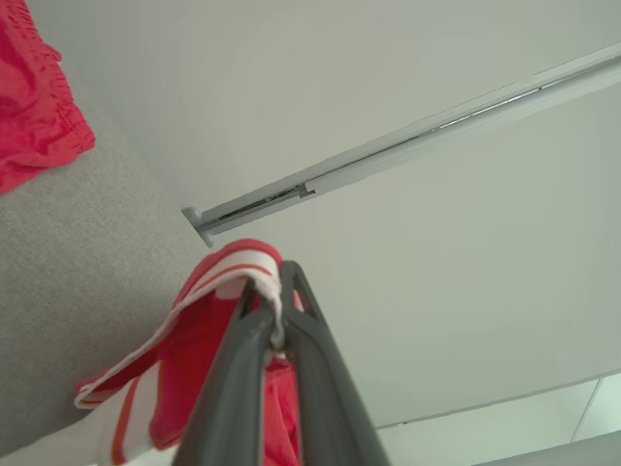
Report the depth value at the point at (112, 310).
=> 8.1 in
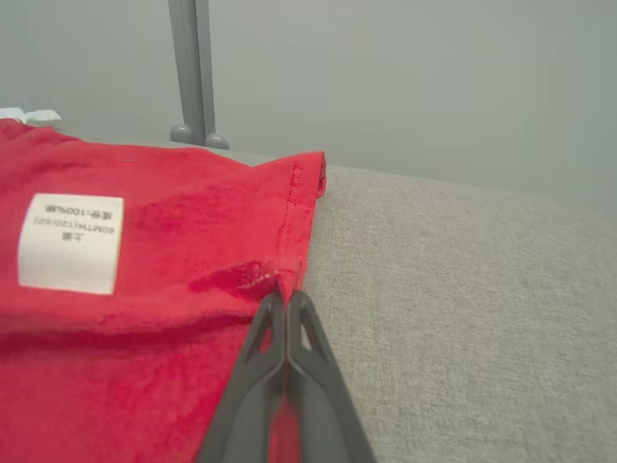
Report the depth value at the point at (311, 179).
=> 9.5 in
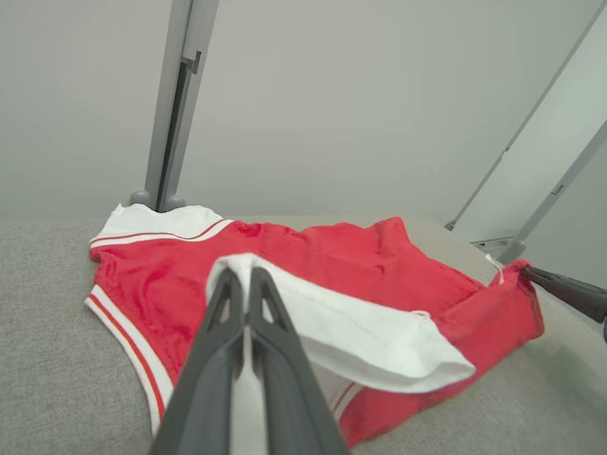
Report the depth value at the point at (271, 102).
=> 26.4 in
